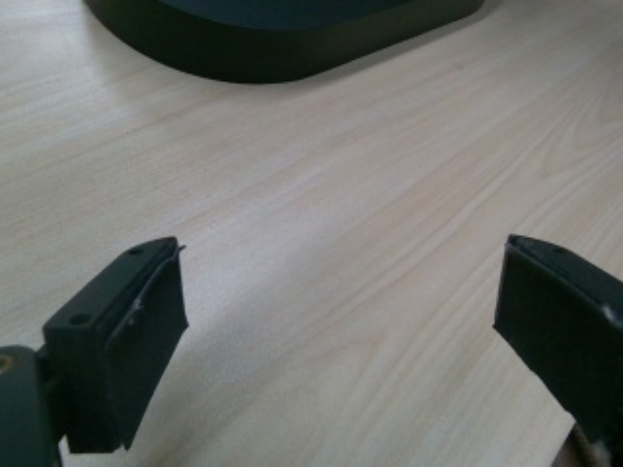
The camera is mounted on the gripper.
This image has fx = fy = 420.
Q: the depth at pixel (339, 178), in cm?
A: ~18.4 cm
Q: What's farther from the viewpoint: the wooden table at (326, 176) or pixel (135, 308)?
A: the wooden table at (326, 176)
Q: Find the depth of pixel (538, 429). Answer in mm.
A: ~151 mm
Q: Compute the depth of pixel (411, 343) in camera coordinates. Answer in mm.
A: ~154 mm
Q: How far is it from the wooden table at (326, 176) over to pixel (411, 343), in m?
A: ~0.077 m
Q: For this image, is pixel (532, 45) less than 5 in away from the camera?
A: nope
